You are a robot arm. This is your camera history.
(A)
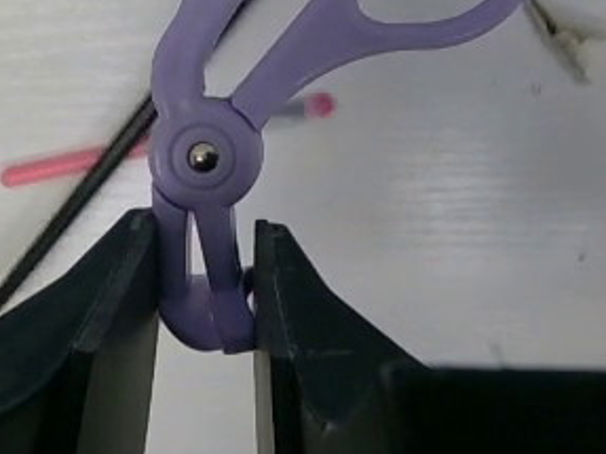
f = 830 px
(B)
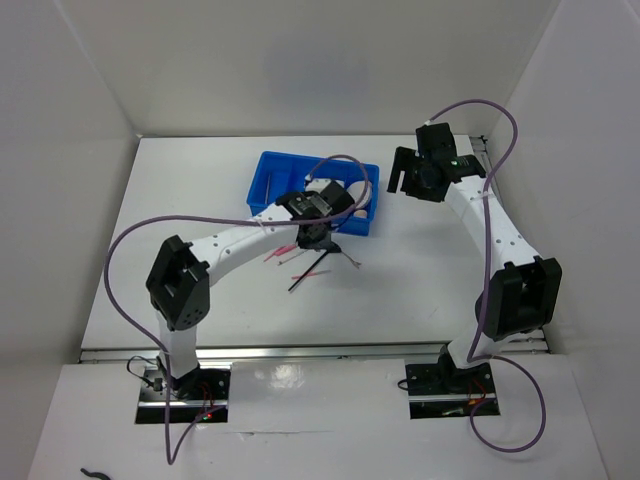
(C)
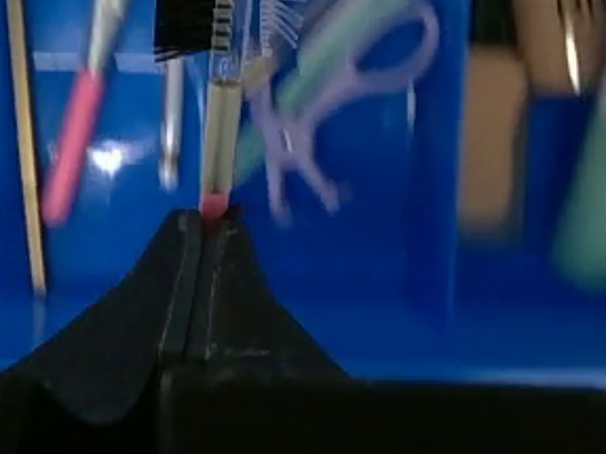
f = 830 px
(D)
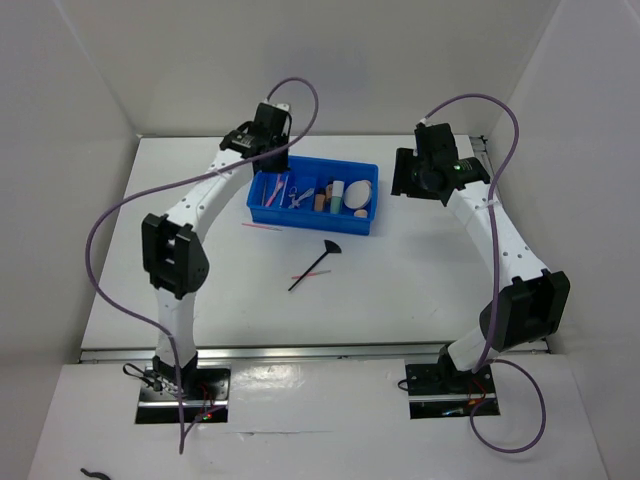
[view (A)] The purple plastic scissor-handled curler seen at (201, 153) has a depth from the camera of 13.3 cm.
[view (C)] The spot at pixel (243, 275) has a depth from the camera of 11.2 cm.
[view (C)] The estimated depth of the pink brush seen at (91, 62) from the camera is 30.3 cm.
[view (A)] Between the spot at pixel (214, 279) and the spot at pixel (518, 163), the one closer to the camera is the spot at pixel (214, 279).
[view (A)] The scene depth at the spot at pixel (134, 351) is 11.6 cm.
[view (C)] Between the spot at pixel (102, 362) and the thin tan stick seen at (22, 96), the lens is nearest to the spot at pixel (102, 362).
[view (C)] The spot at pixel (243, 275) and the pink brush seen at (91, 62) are 21.5 cm apart.
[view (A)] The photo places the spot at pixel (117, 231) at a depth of 13.2 cm.
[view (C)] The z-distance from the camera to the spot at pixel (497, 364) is 26.0 cm.
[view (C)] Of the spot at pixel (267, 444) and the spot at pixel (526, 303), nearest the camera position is the spot at pixel (267, 444).
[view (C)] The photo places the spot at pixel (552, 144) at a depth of 32.6 cm.
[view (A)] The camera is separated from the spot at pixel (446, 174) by 26.7 cm.
